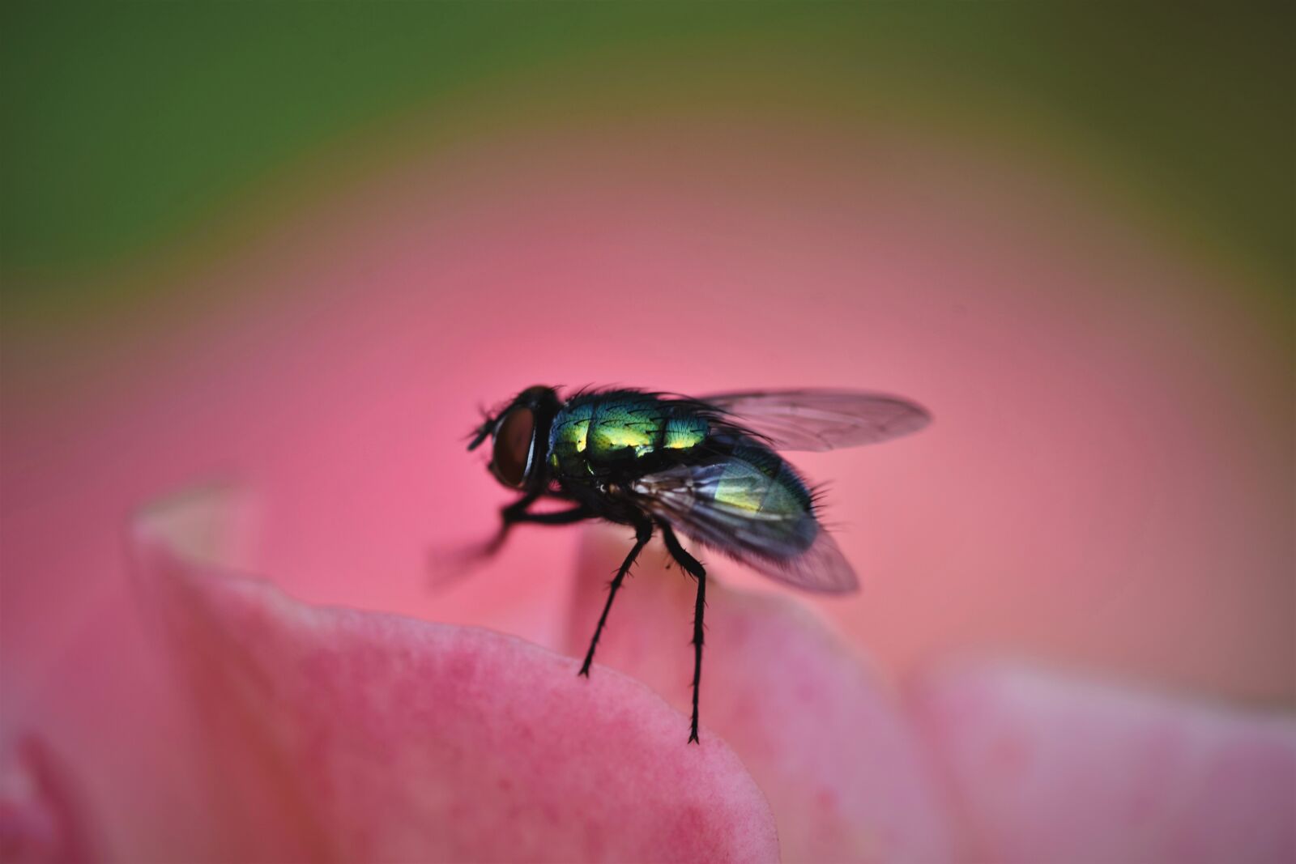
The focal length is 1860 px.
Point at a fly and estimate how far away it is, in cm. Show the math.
Position in the image: (690, 475)
Edge pixels: (468, 449), (923, 425)
Size in the image = √((923 − 468)² + (449 − 425)²) = 456 px
True size ≈ 1.1 cm
Depth = focal length × true size / size in the image = 1860 × 1.1 / 456 = 4.5 cm
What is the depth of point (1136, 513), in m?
0.050
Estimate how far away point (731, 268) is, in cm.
5.4
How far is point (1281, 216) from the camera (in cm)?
5.5
